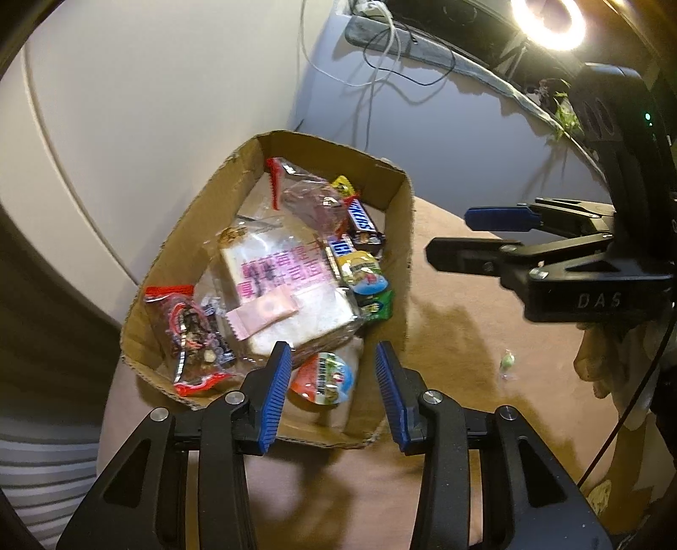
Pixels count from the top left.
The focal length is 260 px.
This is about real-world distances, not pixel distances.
Prompt: For the log: distance between the spot at pixel (497, 325) and the spot at pixel (422, 163)?
Response: 54.5 cm

Prompt: At which pixel can you see the cardboard box, and how far away, in centimeters?
Response: (400, 220), 23.6 cm

Prompt: From where this photo was taken, how far away is the spot at pixel (382, 321)?
Response: 19.5 cm

